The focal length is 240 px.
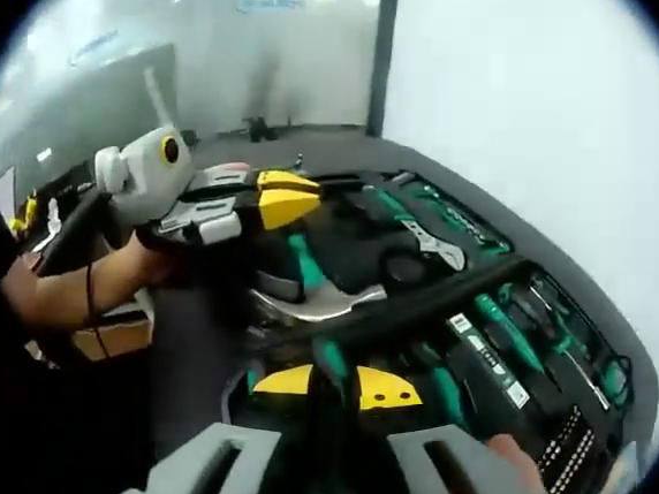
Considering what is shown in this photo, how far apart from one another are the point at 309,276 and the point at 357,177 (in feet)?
0.798

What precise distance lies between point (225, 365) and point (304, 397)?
0.317ft

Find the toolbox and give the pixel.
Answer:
(618, 378)

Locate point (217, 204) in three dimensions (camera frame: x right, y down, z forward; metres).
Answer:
(-0.090, -0.035, 0.179)

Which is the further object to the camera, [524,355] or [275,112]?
[275,112]

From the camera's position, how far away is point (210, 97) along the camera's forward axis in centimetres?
63.2

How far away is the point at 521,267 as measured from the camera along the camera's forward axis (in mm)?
240

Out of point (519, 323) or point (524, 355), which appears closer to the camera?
point (524, 355)

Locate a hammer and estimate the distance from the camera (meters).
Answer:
(312, 301), 0.190 meters

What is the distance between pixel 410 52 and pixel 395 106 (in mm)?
228

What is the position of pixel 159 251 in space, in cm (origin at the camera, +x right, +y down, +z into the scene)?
(-16.0, 0.3, 18.8)

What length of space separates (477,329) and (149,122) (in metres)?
0.973

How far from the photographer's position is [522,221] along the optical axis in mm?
403

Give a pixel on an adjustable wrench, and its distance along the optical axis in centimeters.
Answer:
[431,241], 26.3 centimeters

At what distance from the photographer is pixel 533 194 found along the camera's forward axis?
39.7cm

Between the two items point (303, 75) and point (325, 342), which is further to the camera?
point (303, 75)

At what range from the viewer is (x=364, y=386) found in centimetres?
8.4

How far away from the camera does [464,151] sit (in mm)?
560

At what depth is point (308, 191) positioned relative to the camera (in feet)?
0.669

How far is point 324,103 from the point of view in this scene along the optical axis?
79.6cm
